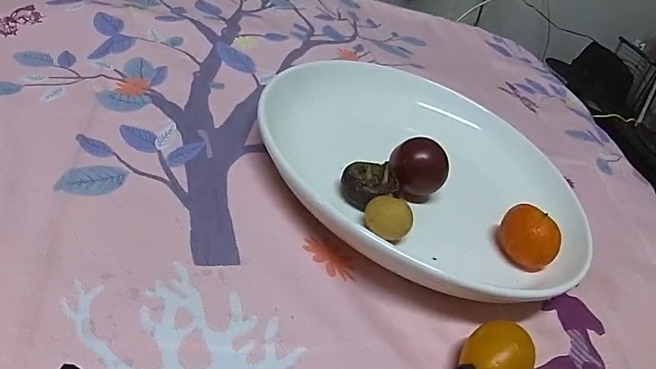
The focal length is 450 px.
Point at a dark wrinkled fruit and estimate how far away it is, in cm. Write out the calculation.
Position in the image: (364, 180)
Edges: (342, 195), (389, 169)
Span in the image = sqrt((389 - 342)^2 + (195 - 169)^2) = 54 px
Real span: about 3.3 cm
Distance from the camera = focal length * real span / span in the image = 450 * 3.3 / 54 = 27.5 cm
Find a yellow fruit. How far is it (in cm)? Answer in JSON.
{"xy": [501, 348], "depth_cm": 18.3}
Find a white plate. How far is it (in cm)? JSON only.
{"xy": [323, 115], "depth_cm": 32.5}
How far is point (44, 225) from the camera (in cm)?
21.3
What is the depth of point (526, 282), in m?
0.248
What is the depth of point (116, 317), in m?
0.189
